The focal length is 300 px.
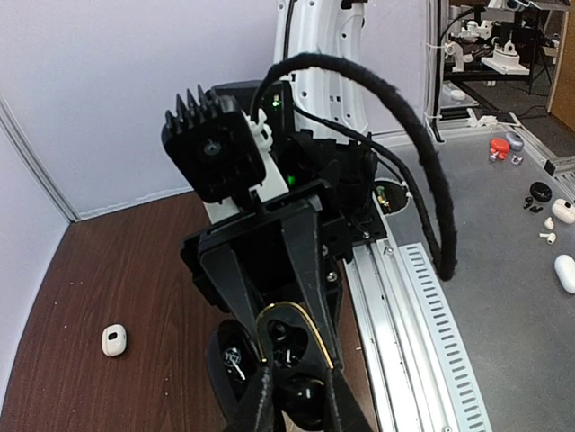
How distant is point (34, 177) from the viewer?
607 mm

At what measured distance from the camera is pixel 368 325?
381 mm

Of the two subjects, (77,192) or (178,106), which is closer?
(178,106)

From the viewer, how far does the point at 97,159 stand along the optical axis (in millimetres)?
642

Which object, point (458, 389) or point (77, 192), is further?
point (77, 192)

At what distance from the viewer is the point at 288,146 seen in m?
0.26

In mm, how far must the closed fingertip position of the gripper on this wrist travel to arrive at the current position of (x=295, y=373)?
10

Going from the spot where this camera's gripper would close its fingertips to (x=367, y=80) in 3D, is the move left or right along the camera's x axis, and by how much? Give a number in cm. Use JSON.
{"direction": "right", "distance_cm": 2.3}

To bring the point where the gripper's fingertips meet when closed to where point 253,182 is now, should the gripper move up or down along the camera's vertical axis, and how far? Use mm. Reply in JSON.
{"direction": "up", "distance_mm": 74}

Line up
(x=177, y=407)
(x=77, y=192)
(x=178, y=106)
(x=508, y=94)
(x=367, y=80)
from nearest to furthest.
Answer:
(x=367, y=80), (x=178, y=106), (x=177, y=407), (x=77, y=192), (x=508, y=94)

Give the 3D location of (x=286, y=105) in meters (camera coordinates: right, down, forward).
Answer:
(-0.007, -0.096, 0.231)

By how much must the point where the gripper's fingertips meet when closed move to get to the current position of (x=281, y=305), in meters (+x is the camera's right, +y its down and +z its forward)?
(-0.006, -0.022, 0.023)

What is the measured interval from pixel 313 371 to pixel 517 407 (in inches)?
13.51

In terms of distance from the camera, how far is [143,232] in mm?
602

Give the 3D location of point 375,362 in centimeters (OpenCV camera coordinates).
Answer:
(10.0, 17.0, 34.2)

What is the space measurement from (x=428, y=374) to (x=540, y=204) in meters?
0.40

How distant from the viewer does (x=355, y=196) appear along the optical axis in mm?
478

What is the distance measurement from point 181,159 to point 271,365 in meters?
0.09

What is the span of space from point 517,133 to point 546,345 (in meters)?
0.56

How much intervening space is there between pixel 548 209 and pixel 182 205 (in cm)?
75.6

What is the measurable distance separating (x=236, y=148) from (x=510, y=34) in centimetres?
124.0

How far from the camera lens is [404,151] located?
622 millimetres

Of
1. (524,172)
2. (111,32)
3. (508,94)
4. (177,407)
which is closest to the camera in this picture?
(177,407)

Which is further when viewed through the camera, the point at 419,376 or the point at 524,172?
the point at 524,172

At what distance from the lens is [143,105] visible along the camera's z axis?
56.9 centimetres

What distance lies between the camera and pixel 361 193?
18.50 inches

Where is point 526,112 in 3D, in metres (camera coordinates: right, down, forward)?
(2.050, -1.002, 2.017)
